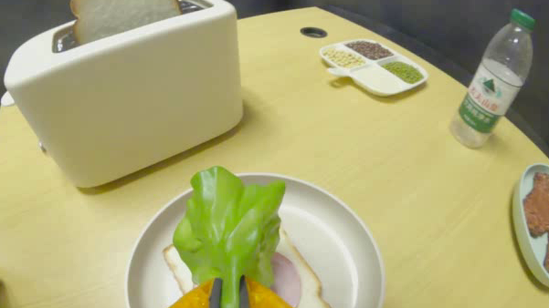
The surface at (106, 286) sits 21.2 cm from the camera.
Along the camera's viewing axis, the surface at (222, 195) is 15.2 cm out.
From the lens, the surface at (233, 195) is about 15.4 cm away.
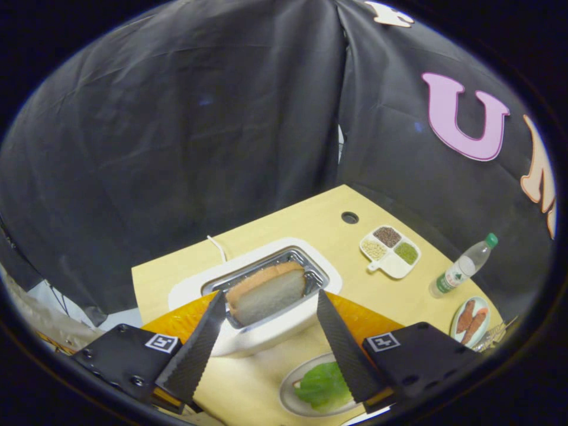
The surface at (138, 238) sits 57.7 cm from the camera.
Along the camera's viewing axis, the surface at (318, 115) is 61.0 cm out.
From the lens, the surface at (247, 93) is about 48.9 cm away.
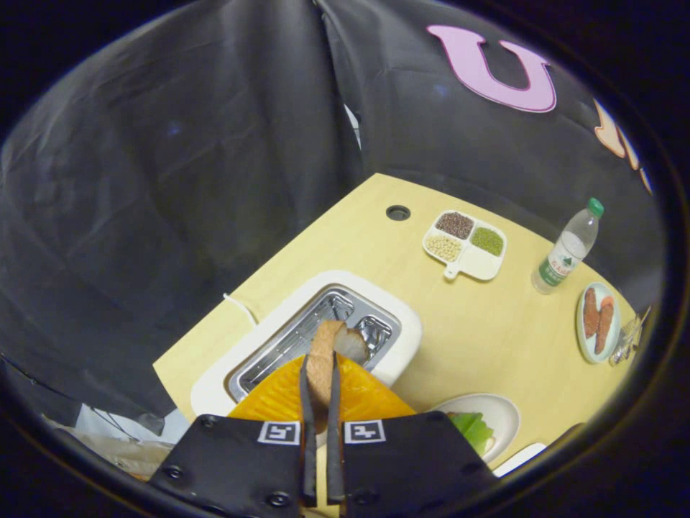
The surface at (496, 319) sits 32.3 cm from the camera.
Along the camera's viewing axis, the surface at (508, 315) is 32.3 cm out.
From the lens, the surface at (349, 129) is about 60.9 cm away.
